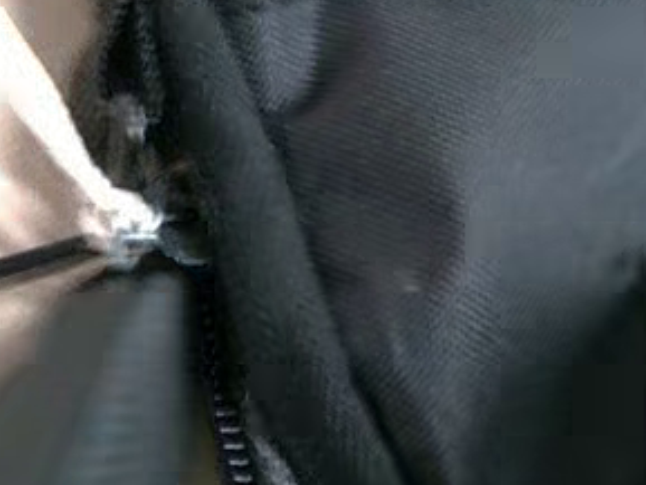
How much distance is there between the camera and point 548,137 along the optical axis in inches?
3.71

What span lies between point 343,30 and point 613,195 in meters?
0.035

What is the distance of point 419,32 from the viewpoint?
9.1 centimetres

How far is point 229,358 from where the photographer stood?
84mm

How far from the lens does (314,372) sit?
80 millimetres

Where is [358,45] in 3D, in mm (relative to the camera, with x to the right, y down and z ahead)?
(4, -20, 89)

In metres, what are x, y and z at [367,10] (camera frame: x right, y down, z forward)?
(0.005, -0.024, 0.090)

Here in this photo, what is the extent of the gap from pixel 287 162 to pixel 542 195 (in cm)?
2.7

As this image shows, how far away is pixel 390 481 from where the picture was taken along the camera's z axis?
8.3 centimetres

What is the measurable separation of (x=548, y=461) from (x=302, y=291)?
32mm

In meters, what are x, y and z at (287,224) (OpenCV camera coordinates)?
(-0.003, -0.002, 0.082)

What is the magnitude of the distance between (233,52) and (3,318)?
4.0 cm

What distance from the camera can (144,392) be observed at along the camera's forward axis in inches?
2.98

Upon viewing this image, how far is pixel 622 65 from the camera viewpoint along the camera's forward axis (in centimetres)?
10.8

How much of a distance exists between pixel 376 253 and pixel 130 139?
2.7 centimetres

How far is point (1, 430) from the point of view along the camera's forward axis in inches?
2.59

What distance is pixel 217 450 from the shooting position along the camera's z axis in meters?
0.092
